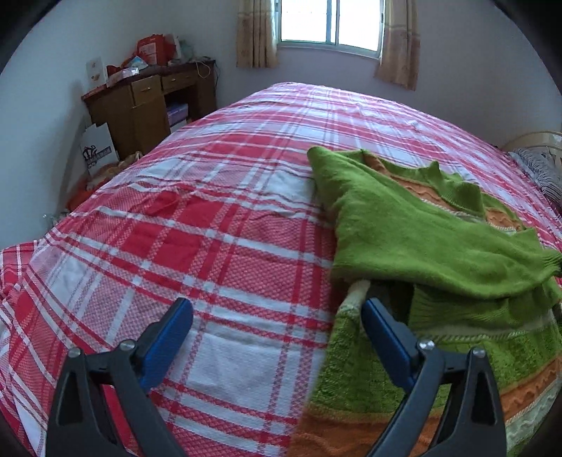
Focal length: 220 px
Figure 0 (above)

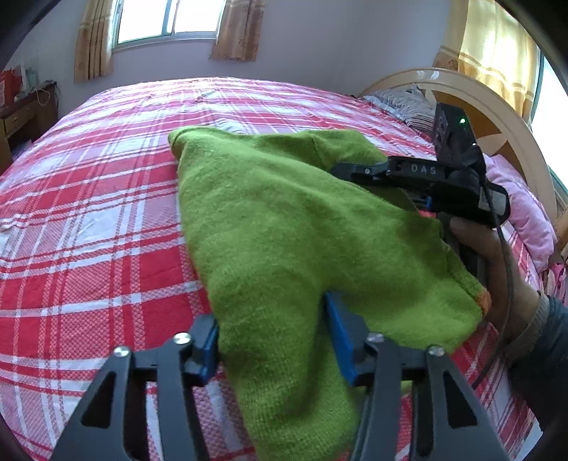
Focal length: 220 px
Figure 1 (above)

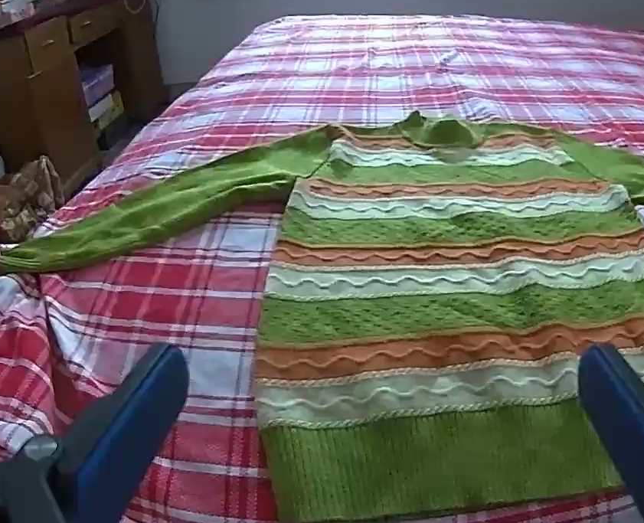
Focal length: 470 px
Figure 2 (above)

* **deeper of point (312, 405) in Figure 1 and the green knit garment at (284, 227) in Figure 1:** green knit garment at (284, 227) in Figure 1
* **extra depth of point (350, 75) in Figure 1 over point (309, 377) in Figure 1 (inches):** 53.8
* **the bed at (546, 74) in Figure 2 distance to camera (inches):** 32.6
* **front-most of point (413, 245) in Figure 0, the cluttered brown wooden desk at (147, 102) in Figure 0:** point (413, 245) in Figure 0
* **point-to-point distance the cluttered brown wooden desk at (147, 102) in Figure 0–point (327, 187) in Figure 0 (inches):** 55.4
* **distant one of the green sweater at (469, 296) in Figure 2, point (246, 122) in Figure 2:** point (246, 122) in Figure 2
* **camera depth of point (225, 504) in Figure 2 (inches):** 11.2
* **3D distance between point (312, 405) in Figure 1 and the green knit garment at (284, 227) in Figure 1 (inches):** 3.6
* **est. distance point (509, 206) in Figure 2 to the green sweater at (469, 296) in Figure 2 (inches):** 5.8
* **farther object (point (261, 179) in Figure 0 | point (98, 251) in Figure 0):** point (261, 179) in Figure 0
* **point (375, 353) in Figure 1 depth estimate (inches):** 2.6
